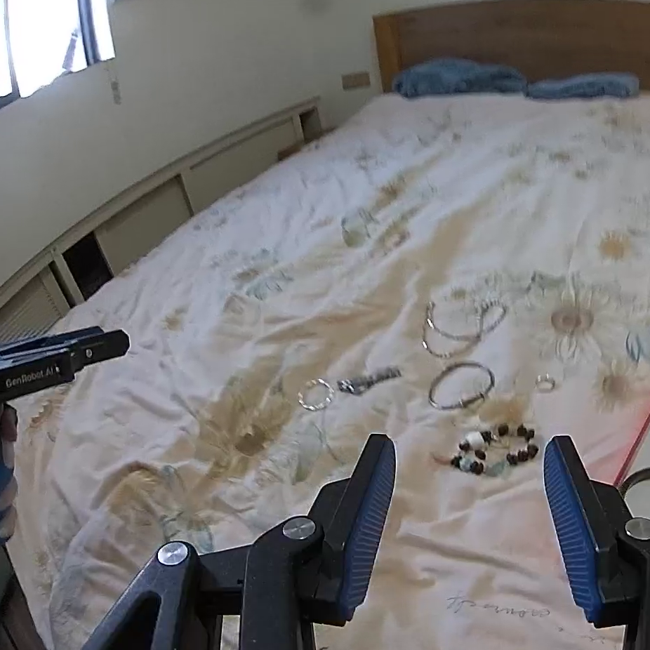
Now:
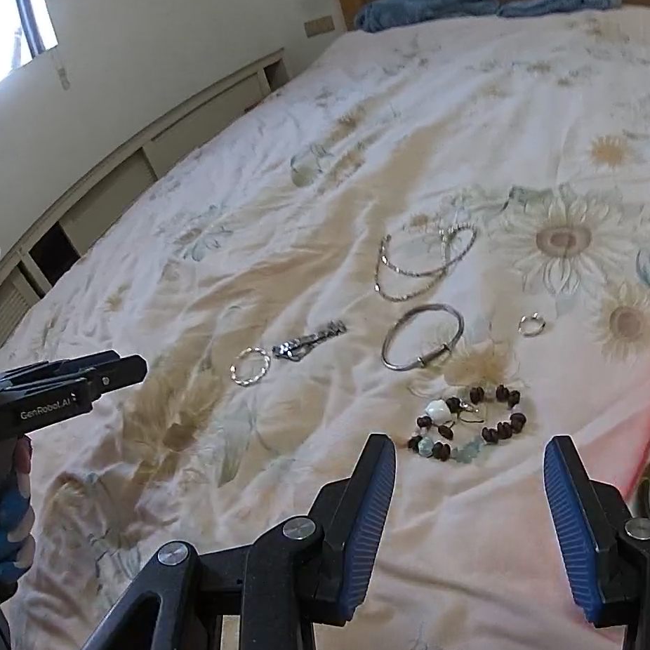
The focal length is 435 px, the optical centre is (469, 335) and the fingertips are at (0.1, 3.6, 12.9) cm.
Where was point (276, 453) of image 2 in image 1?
[342, 463]
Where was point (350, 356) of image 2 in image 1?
[404, 395]
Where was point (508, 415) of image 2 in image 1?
[525, 445]
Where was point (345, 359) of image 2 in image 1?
[401, 397]
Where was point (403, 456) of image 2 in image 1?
[445, 469]
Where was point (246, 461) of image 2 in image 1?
[317, 467]
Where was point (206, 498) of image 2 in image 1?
[280, 493]
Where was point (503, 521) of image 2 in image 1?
[521, 519]
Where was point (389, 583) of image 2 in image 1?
[433, 559]
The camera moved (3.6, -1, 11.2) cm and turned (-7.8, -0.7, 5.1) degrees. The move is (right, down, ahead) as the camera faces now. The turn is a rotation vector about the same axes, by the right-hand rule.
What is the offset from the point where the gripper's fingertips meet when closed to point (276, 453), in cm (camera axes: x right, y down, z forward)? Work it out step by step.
Same point in image 1: (342, 463)
Lens distortion: too large to triangulate
Depth ≈ 28.9 cm
Right of the camera ≈ -14.2 cm
Down from the camera ≈ 8.7 cm
From the fingertips = (right, down, depth) − fingertips = (-14.2, 8.7, 28.9) − (0.1, 3.6, 12.9) = (-14.3, 5.1, 16.0) cm
Between the fingers? no
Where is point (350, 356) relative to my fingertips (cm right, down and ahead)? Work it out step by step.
Same point in image 1: (404, 395)
Lens distortion: small
Corrected for the turn = (404, 395) rotated by (7.8, 0.7, -5.1) degrees = (413, 341)
Shift in x = 413 − 350 = 63 px
Pixels from centre = 413 − 469 = -56 px
Depth = (focal length × move right − pixels from centre × move ahead) ÷ shift = (435 × 3.6 − (-56) × 11.2) ÷ 63 = (1566 − (-627.2)) ÷ 63 = 2193.2 ÷ 63 = 34.8 cm
Right of the camera ≈ -9.8 cm
Down from the camera ≈ 1.7 cm
From the fingertips = (right, down, depth) − fingertips = (-9.8, 1.7, 34.8) − (0.1, 3.6, 12.9) = (-9.9, -1.9, 21.9) cm
Between the fingers? no
